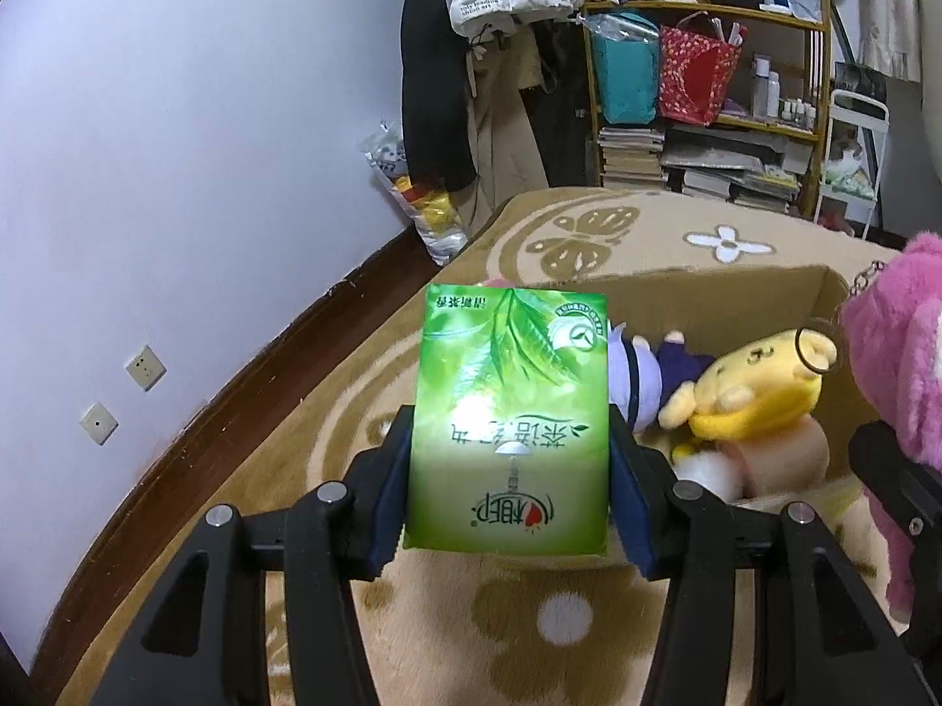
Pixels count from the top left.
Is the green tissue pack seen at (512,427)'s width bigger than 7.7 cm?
No.
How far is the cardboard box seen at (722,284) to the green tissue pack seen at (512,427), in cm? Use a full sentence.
distance from the cardboard box seen at (722,284) to the green tissue pack seen at (512,427) is roughly 19.3 cm
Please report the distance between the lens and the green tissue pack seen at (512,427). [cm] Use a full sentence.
From the viewpoint of this photo, the green tissue pack seen at (512,427) is 9.8 cm away.
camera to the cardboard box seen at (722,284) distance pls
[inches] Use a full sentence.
The camera is separated from the cardboard box seen at (722,284) by 9.0 in.
